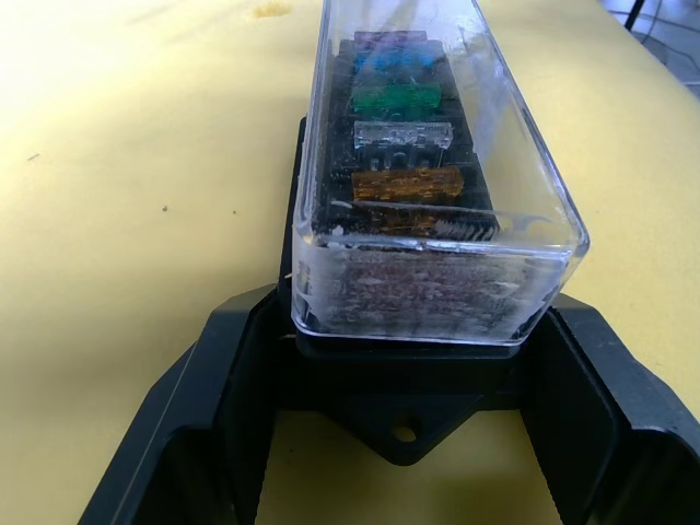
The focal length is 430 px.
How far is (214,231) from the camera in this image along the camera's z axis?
0.395 ft

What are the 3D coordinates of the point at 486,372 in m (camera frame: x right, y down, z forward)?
(0.023, 0.019, 0.074)

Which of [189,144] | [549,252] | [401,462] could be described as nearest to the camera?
[549,252]

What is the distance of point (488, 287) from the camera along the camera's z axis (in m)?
0.064

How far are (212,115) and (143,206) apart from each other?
0.160 ft

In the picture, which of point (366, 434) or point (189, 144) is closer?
point (366, 434)

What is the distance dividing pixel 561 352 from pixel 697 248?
79 mm

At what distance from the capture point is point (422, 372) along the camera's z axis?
0.242 feet

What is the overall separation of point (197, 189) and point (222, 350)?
3.13 inches

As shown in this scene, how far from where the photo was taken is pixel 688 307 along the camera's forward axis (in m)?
0.103

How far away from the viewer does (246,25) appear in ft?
0.679

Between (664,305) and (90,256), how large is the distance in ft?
0.486

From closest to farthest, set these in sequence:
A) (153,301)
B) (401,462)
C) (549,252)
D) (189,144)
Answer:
(549,252), (401,462), (153,301), (189,144)

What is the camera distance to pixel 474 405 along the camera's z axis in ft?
0.255

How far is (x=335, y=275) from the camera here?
0.062 m

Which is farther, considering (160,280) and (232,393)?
(160,280)

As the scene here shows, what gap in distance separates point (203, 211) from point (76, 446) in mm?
67

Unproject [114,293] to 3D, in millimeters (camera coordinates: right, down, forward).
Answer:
(-59, 8, 106)

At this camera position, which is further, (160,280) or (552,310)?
(160,280)

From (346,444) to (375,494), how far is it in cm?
1.0

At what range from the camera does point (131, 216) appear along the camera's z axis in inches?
4.85

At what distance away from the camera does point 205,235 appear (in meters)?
0.119

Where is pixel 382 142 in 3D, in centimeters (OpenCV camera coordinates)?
(0.6, -2.3, 8.4)
